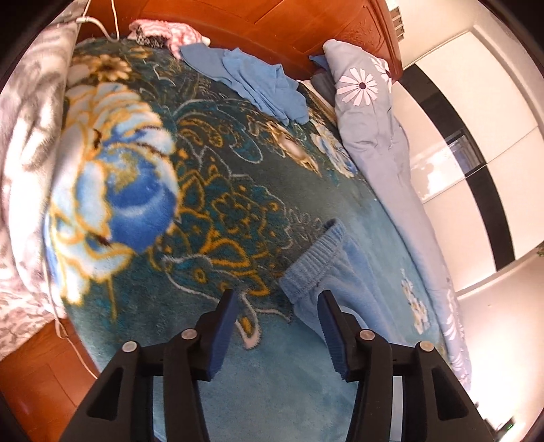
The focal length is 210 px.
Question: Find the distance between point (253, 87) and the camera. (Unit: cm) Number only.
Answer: 32.1

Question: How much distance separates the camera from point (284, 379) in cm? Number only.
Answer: 13.9

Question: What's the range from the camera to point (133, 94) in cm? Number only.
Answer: 14.5

